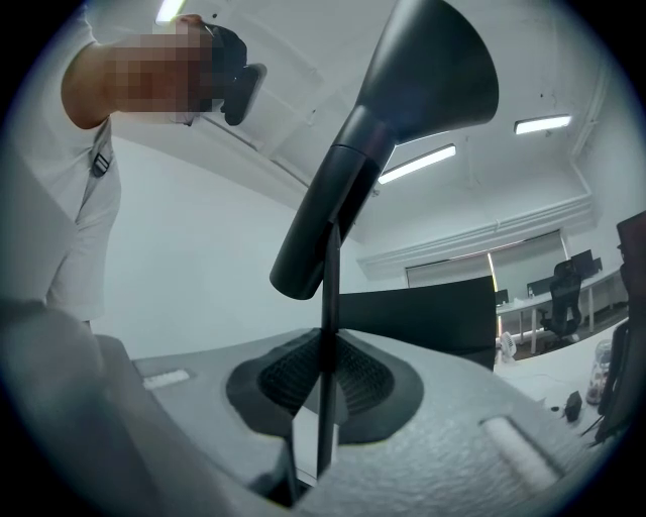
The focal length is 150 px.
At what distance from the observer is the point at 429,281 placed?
2876 millimetres

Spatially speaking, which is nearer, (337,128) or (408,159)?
(337,128)

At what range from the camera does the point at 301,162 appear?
2.539 meters

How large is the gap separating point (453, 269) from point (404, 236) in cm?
125.6

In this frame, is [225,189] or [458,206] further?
[458,206]

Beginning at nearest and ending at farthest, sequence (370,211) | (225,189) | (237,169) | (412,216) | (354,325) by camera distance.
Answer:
1. (354,325)
2. (225,189)
3. (237,169)
4. (412,216)
5. (370,211)

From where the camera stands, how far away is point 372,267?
141.66 inches

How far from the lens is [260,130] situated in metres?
1.893

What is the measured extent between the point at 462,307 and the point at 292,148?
2.939 m

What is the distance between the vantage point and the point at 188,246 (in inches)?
42.77

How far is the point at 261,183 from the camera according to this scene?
7.055ft

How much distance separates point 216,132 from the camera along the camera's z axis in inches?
62.35

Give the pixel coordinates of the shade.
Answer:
[395, 131]

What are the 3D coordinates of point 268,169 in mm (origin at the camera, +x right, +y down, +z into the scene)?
(-940, -1428, 2241)

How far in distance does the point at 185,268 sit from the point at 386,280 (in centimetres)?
351.5

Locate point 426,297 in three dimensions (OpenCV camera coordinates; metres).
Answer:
(0.324, 0.135, 0.431)

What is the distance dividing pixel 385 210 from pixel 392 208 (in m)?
0.182

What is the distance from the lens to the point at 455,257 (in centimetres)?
260.4
